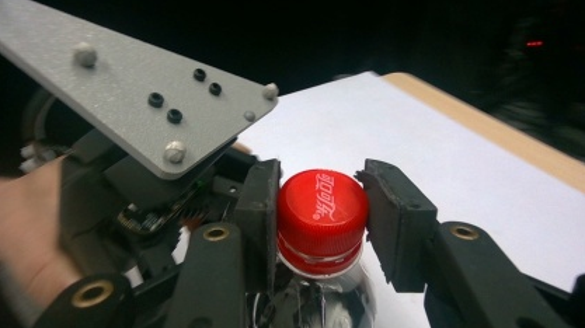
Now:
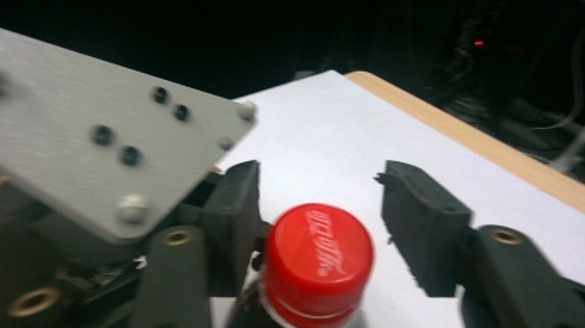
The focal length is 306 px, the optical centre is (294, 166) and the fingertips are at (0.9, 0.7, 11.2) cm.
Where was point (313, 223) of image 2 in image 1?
[319, 182]
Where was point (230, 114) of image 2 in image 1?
[255, 94]
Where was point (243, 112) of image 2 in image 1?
[267, 94]
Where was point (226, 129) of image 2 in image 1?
[251, 105]
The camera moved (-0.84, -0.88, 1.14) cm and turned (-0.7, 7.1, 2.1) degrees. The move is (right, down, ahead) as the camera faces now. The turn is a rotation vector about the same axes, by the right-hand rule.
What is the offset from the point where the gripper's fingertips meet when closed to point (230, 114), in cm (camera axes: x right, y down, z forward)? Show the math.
Same point in image 1: (255, 94)
Lens distortion: small
With the camera's turn undone = (255, 94) rotated by (0.7, -7.1, -2.1) degrees = (213, 90)
Disparity in y = 90 − 114 = -24 px
Pixels from centre = 90 − 166 = -76 px
Depth = (focal length × move down − pixels from centre × move ahead) ÷ disparity = (306 × (-0.88) − (-76) × 1.14) ÷ (-24) = (-269.28 − (-86.64)) ÷ (-24) = -182.64 ÷ (-24) = 7.6 cm
Right of the camera = (x − centre x) × depth ÷ focal length = (230 − 294) × 7.6 ÷ 306 = -1.6 cm
Down from the camera = (y − centre y) × depth ÷ focal length = (114 − 166) × 7.6 ÷ 306 = -1.3 cm
Offset = (right, down, depth) − fingertips = (-1.6, -1.3, 7.6) − (0.9, 0.7, 11.2) = (-2.5, -2.0, -3.6) cm
Between the fingers? no
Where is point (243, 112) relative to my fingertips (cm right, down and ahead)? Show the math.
Same point in image 1: (267, 94)
Lens distortion: small
With the camera's turn undone = (267, 94) rotated by (0.7, -7.1, -2.1) degrees = (225, 90)
Disparity in y = 90 − 112 = -22 px
Pixels from centre = 90 − 166 = -76 px
Depth = (focal length × move down − pixels from centre × move ahead) ÷ disparity = (306 × (-0.88) − (-76) × 1.14) ÷ (-22) = (-269.28 − (-86.64)) ÷ (-22) = -182.64 ÷ (-22) = 8.3 cm
Right of the camera = (x − centre x) × depth ÷ focal length = (243 − 294) × 8.3 ÷ 306 = -1.4 cm
Down from the camera = (y − centre y) × depth ÷ focal length = (112 − 166) × 8.3 ÷ 306 = -1.5 cm
Offset = (right, down, depth) − fingertips = (-1.4, -1.5, 8.3) − (0.9, 0.7, 11.2) = (-2.3, -2.2, -2.9) cm
Between the fingers? no
